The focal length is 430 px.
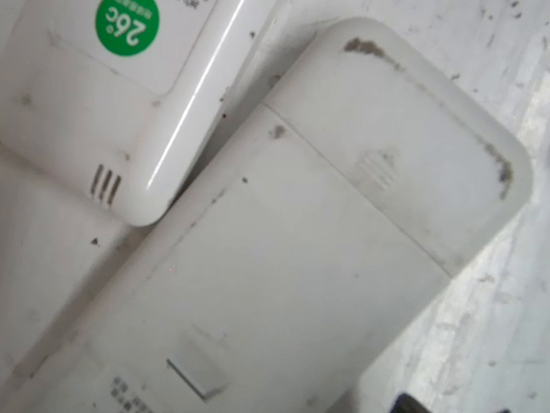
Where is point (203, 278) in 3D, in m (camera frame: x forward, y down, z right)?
(0.098, 0.015, -0.017)

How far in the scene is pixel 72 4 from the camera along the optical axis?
88mm

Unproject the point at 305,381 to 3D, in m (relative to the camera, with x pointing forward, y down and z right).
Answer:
(0.102, 0.035, 0.005)

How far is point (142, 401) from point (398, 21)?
0.344ft

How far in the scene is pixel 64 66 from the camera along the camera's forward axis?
3.53 inches

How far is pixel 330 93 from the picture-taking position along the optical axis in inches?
3.78

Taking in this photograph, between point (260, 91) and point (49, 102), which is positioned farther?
point (260, 91)

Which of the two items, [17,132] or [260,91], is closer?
[17,132]

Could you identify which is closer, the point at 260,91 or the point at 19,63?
the point at 19,63

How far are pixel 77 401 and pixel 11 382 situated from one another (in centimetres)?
3.0

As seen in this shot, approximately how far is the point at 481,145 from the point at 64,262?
0.103 meters

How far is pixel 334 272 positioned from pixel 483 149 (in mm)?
38

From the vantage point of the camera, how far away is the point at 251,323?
100 mm

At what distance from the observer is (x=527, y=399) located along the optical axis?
122mm

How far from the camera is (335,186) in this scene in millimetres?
98

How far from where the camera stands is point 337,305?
0.330 feet

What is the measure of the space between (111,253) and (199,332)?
0.033 m

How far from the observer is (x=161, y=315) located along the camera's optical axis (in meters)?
0.098

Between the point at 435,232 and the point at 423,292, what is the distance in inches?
0.47

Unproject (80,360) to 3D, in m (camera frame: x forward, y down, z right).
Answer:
(0.098, 0.034, -0.047)

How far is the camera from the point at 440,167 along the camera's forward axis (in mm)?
99
